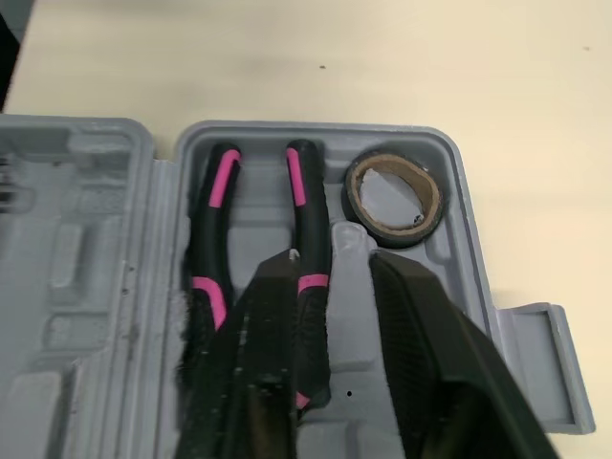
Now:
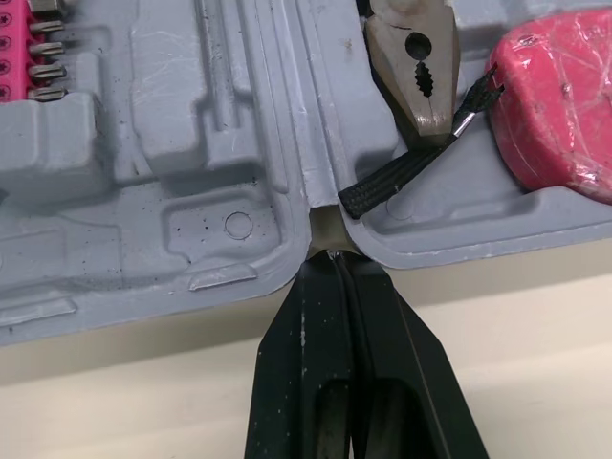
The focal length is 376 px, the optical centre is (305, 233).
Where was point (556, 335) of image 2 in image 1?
out of view
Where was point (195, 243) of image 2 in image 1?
out of view
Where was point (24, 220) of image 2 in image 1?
out of view
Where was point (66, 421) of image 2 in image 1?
out of view
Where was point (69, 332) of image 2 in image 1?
out of view
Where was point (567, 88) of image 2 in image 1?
out of view
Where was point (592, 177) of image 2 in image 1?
out of view
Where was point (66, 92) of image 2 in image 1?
out of view
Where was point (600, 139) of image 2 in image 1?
out of view
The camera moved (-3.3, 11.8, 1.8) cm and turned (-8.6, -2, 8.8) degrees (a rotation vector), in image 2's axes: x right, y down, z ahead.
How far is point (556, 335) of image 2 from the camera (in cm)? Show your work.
Same point in image 1: out of view, so can't triangulate
Depth by eye ≈ 10.8 cm
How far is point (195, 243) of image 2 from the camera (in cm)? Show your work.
Same point in image 1: out of view, so can't triangulate
Depth by eye ≈ 10.7 cm
